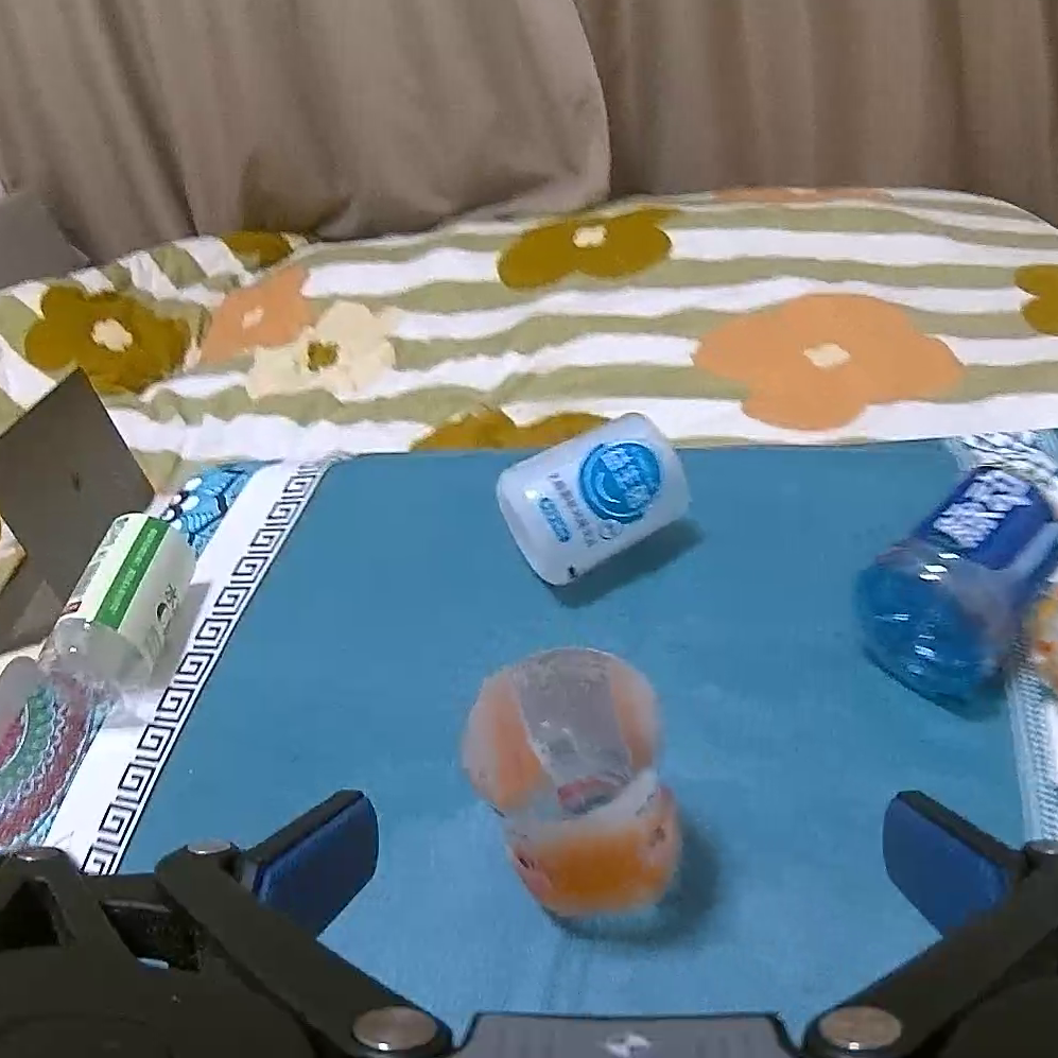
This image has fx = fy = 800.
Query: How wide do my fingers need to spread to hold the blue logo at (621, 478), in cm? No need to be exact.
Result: 4
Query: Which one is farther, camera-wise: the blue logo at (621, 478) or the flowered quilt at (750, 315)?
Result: flowered quilt
